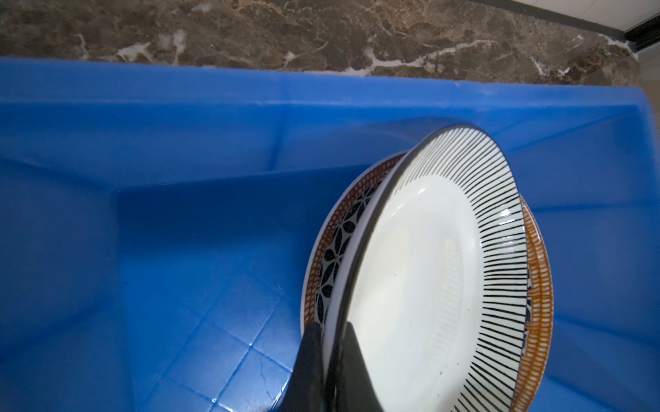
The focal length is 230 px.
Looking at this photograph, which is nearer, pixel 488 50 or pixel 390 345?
pixel 390 345

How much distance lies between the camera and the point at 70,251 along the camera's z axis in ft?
0.33

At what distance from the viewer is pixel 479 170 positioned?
149 millimetres

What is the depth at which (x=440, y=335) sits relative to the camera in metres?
0.17

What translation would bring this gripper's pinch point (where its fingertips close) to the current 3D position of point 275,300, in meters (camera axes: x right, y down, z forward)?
(-0.035, 0.011, 0.067)

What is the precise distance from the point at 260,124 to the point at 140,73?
0.04m

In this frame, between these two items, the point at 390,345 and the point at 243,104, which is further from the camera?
the point at 390,345

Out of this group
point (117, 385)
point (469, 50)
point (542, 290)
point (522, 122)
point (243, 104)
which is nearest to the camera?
point (243, 104)

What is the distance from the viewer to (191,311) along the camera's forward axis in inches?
5.72

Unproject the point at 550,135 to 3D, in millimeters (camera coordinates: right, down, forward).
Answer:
(192, -57, 199)

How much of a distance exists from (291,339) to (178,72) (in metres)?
0.16

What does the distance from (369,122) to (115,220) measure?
15.3cm

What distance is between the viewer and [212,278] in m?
0.15

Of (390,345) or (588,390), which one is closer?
(390,345)

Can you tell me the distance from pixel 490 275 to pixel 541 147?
126 millimetres

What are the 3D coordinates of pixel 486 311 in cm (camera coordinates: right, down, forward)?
(12.3, 7.6, 17.8)

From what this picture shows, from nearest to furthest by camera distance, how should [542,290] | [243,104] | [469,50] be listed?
[243,104], [542,290], [469,50]

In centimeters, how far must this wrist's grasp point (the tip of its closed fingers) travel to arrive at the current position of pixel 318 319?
1.1

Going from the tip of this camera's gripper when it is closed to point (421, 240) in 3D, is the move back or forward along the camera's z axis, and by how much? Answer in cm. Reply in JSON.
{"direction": "forward", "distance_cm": 5.0}

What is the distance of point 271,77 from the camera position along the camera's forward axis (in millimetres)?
79

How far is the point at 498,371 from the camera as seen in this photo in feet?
0.55

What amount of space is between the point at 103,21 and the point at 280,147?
148mm

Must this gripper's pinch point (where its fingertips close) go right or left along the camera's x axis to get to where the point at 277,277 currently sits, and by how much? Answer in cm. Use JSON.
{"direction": "left", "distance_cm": 3.4}

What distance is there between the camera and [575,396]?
0.20 meters

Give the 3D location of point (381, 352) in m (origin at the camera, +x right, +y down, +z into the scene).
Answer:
(0.031, 0.078, 0.132)

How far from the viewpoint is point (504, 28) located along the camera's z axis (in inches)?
10.64

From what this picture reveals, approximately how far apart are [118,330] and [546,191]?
0.34 m
